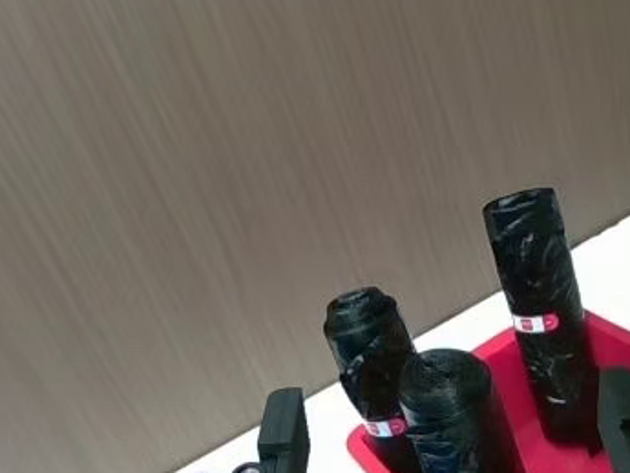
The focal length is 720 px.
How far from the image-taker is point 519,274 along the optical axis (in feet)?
1.379

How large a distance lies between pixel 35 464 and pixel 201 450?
4.64 inches

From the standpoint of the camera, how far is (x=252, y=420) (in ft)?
2.027

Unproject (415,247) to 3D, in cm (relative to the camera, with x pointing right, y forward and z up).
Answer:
(8.8, 62.4, -0.9)

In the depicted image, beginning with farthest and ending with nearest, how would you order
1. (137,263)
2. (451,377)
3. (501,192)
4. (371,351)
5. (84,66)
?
(501,192)
(137,263)
(84,66)
(371,351)
(451,377)

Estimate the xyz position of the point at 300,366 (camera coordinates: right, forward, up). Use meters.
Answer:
(-0.010, 0.618, -0.106)

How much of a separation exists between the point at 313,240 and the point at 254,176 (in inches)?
2.85

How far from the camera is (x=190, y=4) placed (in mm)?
512

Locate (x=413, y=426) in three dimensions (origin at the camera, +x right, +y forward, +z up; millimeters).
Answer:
(42, 305, -79)

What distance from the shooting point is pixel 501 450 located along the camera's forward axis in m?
0.309

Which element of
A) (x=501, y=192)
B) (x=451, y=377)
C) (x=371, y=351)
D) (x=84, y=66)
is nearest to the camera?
(x=451, y=377)

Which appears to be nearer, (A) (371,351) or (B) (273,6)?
(A) (371,351)

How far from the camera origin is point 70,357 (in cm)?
55.4

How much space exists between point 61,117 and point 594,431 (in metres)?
0.407

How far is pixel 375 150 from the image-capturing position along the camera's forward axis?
23.07 inches

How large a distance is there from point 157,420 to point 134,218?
16.2cm

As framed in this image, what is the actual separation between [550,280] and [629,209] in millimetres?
329

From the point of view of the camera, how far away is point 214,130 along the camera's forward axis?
542mm

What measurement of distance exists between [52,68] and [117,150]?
69mm

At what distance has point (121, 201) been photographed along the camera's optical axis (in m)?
0.536

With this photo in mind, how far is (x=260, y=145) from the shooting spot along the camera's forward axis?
555 mm

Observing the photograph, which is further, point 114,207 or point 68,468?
point 68,468

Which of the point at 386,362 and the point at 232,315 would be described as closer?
the point at 386,362
